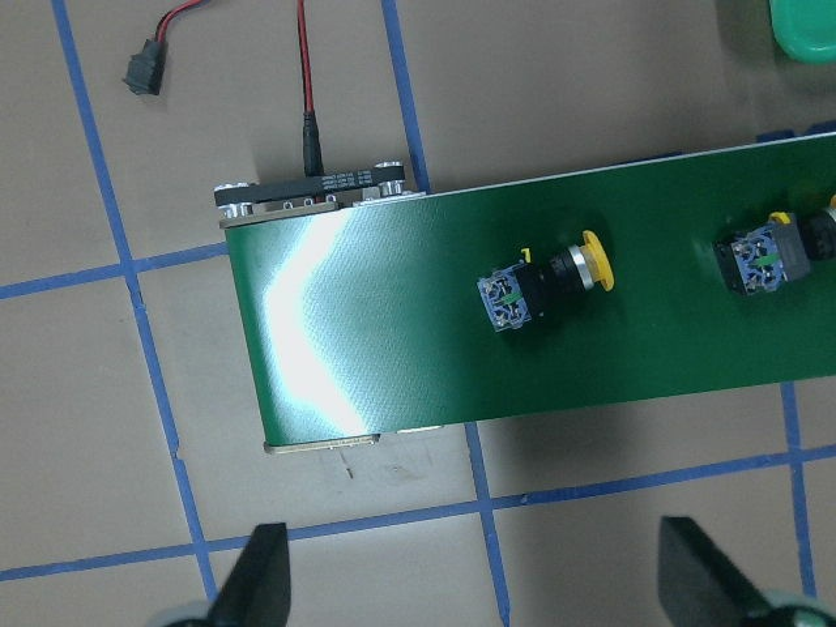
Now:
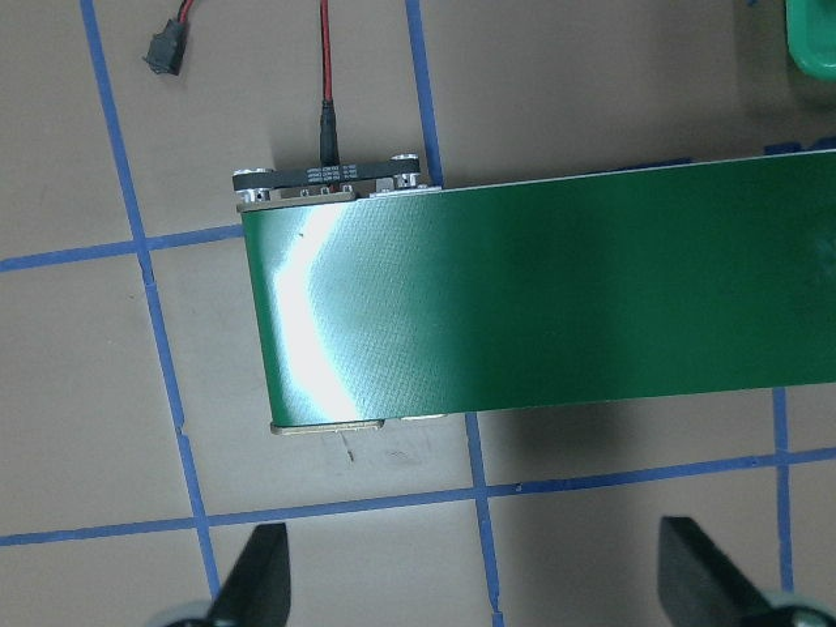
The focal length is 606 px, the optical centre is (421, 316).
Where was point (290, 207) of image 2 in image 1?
[274, 220]
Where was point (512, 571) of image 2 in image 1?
[522, 585]
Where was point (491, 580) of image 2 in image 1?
[501, 596]
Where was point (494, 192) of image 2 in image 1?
[481, 195]
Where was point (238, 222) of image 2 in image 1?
[223, 239]
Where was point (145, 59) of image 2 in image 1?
[125, 80]
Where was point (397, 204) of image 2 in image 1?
[383, 212]
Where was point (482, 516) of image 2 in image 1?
[488, 530]
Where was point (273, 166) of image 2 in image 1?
[256, 180]
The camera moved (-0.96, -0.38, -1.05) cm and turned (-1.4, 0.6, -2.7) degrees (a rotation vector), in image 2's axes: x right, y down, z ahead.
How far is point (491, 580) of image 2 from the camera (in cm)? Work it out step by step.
Same point in image 1: (501, 596)
Lens distortion: small
Without the rotation = (501, 596) rotated by (1.4, -0.6, 2.7) degrees = (481, 581)
Shift in x = 481 − 491 = -10 px
Pixels from centre = 481 − 421 = 60 px
Depth = (focal length × move right − pixels from centre × move ahead) ÷ shift = (606 × (-0.96) − 60 × (-1.05)) ÷ (-10) = (-581.76 − (-63)) ÷ (-10) = -518.76 ÷ (-10) = 51.9 cm
